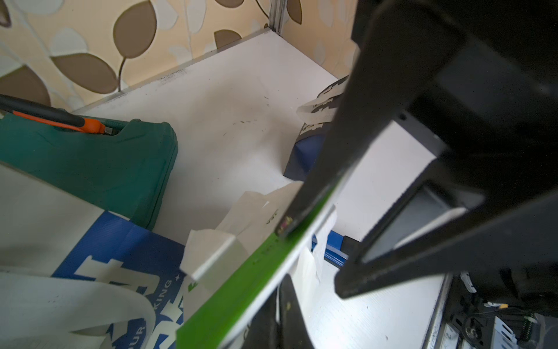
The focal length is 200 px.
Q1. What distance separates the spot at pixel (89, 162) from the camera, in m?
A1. It's 0.286m away.

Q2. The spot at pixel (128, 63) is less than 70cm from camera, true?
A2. Yes

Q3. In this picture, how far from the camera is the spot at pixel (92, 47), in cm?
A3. Close to 36.4cm.

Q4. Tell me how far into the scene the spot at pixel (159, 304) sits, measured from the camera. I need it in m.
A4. Somewhere near 0.184m.

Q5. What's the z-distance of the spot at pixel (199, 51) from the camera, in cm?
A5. 53.0cm from the camera.

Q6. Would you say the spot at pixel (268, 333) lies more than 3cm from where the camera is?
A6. Yes

